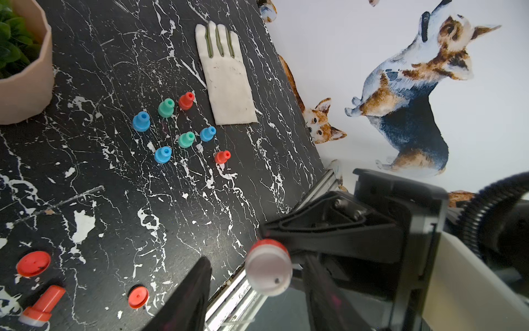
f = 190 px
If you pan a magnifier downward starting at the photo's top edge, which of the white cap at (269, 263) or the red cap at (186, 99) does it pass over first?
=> the red cap
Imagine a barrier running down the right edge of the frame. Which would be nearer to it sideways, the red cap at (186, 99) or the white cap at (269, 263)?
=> the white cap
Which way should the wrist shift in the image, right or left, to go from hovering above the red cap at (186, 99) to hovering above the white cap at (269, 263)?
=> right
